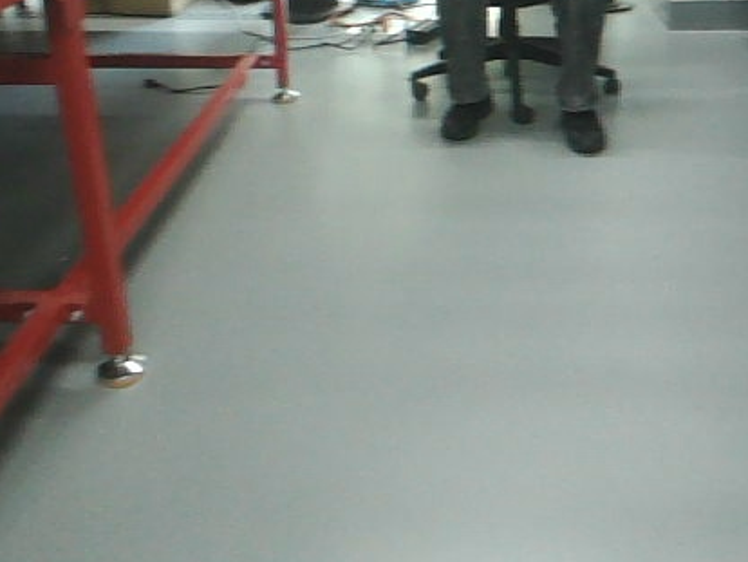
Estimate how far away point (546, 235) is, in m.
1.991
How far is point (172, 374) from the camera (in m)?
1.549
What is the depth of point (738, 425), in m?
1.406
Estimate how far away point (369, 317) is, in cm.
170.7
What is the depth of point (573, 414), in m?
1.428
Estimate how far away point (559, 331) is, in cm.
161.9
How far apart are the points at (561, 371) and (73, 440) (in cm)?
80.3
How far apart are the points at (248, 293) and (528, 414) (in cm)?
67.1
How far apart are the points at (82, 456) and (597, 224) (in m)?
1.112
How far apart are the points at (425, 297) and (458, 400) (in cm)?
32.7
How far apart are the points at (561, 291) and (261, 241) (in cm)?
65.6
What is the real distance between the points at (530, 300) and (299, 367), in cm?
47.2
